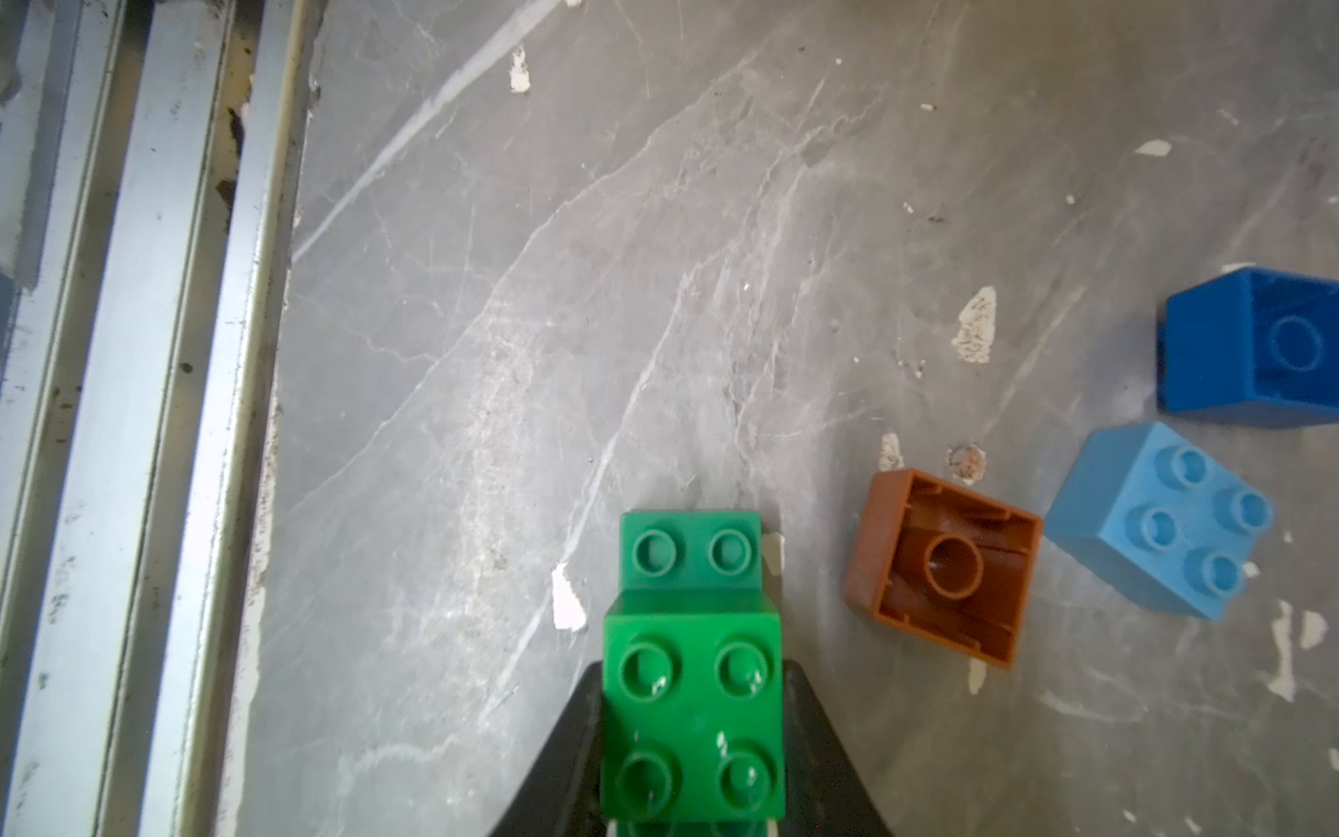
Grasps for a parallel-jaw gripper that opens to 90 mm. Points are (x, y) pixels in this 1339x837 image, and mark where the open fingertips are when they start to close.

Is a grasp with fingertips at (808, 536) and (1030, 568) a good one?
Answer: Yes

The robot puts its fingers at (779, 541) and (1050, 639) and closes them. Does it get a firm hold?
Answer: Yes

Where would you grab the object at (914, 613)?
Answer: [[796, 511], [1049, 590]]

